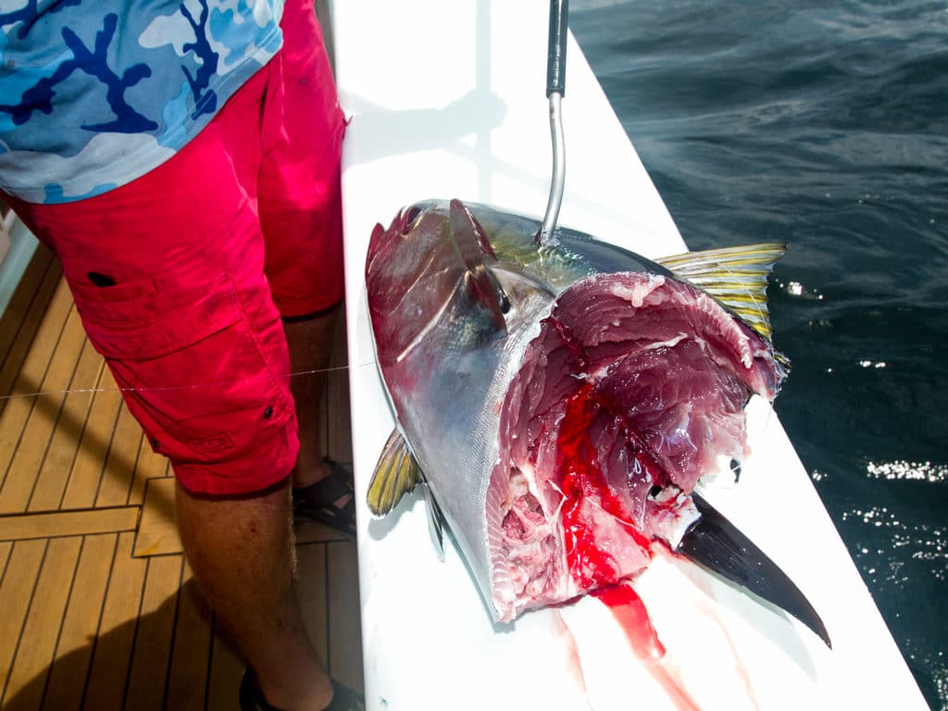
Can you estimate how far the cargo pocket on shorts at (192, 365) is from the bitten tuna carcass at (559, 391)? Answer: Straight line: 41.7 centimeters.
Please compare the black sandal at (328, 501) and the cargo pocket on shorts and say which is nearer to the camera. Answer: The cargo pocket on shorts is closer.
40 centimeters wide hole, the cargo pocket on shorts pass or not Answer: Yes.
What length does the cargo pocket on shorts have? Answer: Best guess, 29.0 centimeters.
Width across the bitten tuna carcass, please. Answer: It measures about 40.1 centimeters.
Give me the width of the black sandal at (328, 501), please. Answer: Something like 10.4 centimeters.
How far off is the bitten tuna carcass from whoever took this picture? Answer: That's 106.4 centimeters.
